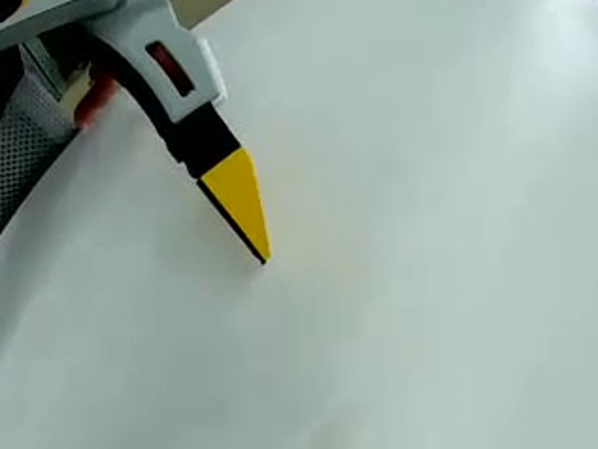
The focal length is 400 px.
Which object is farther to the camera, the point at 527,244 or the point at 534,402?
the point at 527,244

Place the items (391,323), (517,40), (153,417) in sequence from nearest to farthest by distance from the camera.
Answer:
(153,417) < (391,323) < (517,40)

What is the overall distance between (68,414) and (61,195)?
0.398ft

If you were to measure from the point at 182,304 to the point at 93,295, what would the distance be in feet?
0.158

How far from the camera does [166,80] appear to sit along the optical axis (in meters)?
0.137

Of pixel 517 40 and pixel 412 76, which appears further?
pixel 517 40

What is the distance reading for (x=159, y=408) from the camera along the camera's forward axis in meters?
0.160

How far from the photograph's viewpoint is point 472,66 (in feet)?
0.848

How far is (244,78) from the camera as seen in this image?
237 mm

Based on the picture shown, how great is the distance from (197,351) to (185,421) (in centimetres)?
3.3

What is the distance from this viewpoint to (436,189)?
0.212 metres

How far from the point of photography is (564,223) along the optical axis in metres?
0.212

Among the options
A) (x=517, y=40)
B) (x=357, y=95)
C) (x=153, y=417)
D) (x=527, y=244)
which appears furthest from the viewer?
(x=517, y=40)

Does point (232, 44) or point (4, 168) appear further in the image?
point (232, 44)

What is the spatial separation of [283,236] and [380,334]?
0.066 meters

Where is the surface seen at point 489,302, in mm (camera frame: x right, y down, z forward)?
(99, 36, 188)

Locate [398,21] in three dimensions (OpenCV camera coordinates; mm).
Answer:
(73, -159, 272)

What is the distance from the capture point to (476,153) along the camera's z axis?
0.739 ft

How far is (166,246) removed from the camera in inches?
7.53

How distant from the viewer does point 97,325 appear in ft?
0.571

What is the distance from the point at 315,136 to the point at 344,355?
0.389 feet

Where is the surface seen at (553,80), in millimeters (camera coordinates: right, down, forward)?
(203, -134, 268)

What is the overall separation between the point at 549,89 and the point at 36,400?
1.307 feet
